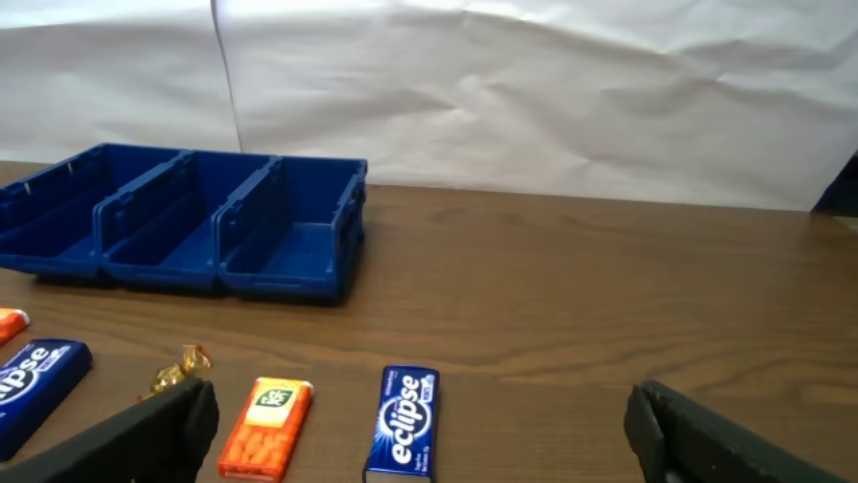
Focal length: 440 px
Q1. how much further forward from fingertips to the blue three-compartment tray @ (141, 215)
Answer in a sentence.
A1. Along where the gripper points, the separation between its tips and the blue three-compartment tray @ (141, 215) is 11.3 in.

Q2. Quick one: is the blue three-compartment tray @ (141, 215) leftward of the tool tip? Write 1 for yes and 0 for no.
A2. 1

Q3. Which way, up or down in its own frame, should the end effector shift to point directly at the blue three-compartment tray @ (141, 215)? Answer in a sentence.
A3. In the gripper's frame, the vertical direction toward the blue three-compartment tray @ (141, 215) is down.

